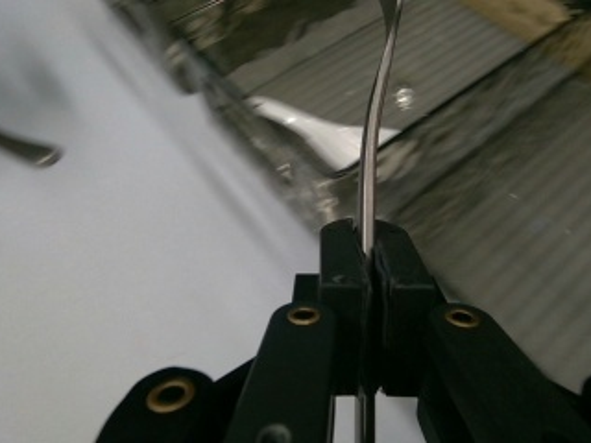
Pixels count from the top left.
Pick the farther one: the point at (272, 261) or the point at (163, 174). point at (163, 174)
Taking 5 inches as the threshold, is the point at (281, 215) beyond it from the camera? Return a boolean. true
State how much farther from the camera the point at (60, 347) is than the point at (156, 394). Report lengths in inches. Just the number. 6.7
I want to know how far the point at (4, 233) is from the camera. Report lengths in inches. Just the number. 10.7
is the point at (407, 301) closer than 1.2 inches to the camera
Return a boolean. false
